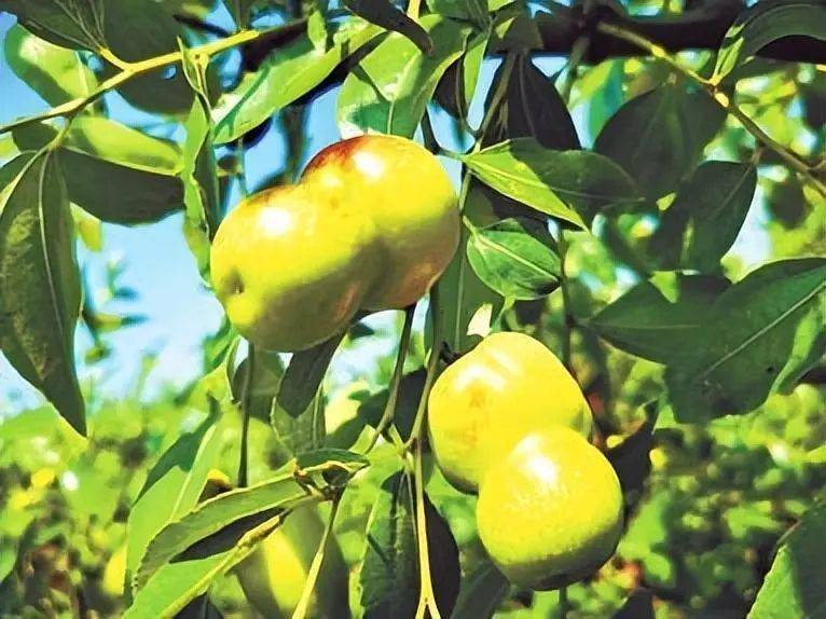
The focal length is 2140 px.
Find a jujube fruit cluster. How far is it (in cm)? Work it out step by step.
Location: (527, 461)
Edges: (478, 346), (577, 579)
Size in pixels = sqrt((577 - 478)^2 + (579 - 346)^2) = 253 px
Physical size ≈ 4.7 cm
Depth = focal length * physical size / size in pixels = 2140 * 4.7 / 253 = 39.8 cm
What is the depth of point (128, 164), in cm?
49.8
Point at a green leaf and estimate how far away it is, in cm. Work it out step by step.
Location: (198, 166)
Edges: (196, 56), (205, 278)
Size in pixels = sqrt((205 - 196)^2 + (278 - 56)^2) = 222 px
Physical size ≈ 4.3 cm
Depth = focal length * physical size / size in pixels = 2140 * 4.3 / 222 = 41.5 cm
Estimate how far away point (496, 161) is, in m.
0.433
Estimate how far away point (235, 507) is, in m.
0.411
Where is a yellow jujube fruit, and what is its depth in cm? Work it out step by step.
Location: (335, 242)
Edges: (225, 306), (448, 179)
Size in pixels = sqrt((448 - 225)^2 + (306 - 179)^2) = 257 px
Physical size ≈ 4.8 cm
Depth = focal length * physical size / size in pixels = 2140 * 4.8 / 257 = 40.0 cm
